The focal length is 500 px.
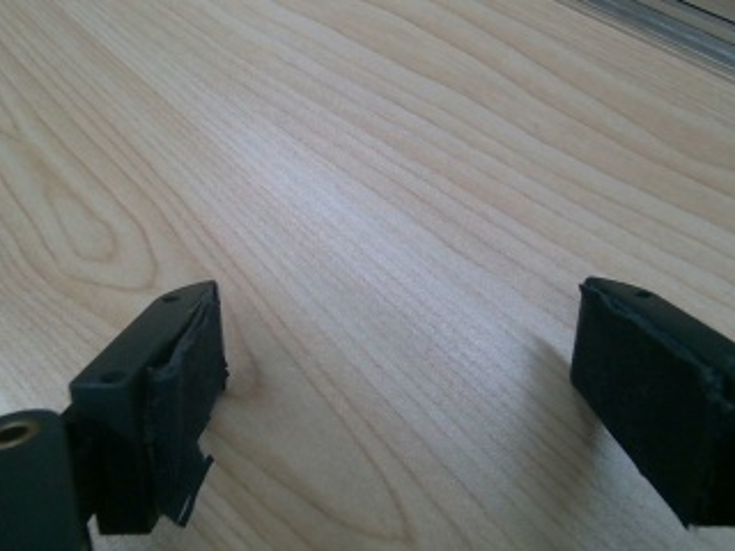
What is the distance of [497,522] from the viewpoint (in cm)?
9.1

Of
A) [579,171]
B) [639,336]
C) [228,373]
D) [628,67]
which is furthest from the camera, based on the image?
[628,67]

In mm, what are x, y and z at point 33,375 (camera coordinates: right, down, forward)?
(-70, 21, 103)

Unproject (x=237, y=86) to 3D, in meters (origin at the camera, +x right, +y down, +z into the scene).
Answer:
(-0.039, -0.056, 0.147)

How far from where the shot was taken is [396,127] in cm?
14.0

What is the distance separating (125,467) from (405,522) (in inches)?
2.06

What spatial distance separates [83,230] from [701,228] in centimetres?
15.2

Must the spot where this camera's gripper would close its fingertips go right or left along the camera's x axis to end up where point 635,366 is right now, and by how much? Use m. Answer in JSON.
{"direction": "right", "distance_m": 0.033}

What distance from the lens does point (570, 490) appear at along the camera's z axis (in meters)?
0.094

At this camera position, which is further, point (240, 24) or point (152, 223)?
point (240, 24)

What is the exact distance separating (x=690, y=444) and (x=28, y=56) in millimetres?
195

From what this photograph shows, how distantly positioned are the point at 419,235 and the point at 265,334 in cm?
4.3

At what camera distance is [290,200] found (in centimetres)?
12.6

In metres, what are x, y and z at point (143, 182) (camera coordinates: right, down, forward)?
(-0.058, -0.024, 0.129)

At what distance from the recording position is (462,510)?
9.2 centimetres

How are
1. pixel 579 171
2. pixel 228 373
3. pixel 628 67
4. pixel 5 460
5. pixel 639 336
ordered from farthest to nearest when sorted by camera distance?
1. pixel 628 67
2. pixel 579 171
3. pixel 228 373
4. pixel 639 336
5. pixel 5 460

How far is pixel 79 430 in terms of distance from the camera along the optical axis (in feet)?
0.195

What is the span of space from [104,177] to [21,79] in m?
0.053

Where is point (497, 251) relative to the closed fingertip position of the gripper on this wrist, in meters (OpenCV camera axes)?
(0.024, -0.012, 0.007)

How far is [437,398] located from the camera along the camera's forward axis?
102mm

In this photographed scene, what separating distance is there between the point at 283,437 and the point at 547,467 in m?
0.051

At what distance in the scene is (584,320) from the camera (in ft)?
0.283

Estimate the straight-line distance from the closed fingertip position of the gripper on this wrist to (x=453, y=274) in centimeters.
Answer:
1.6

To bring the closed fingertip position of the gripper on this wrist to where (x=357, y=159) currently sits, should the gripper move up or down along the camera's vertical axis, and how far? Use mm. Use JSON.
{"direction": "up", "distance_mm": 38}

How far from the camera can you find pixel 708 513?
0.063 m

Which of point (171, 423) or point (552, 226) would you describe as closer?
point (171, 423)

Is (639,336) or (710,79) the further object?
(710,79)
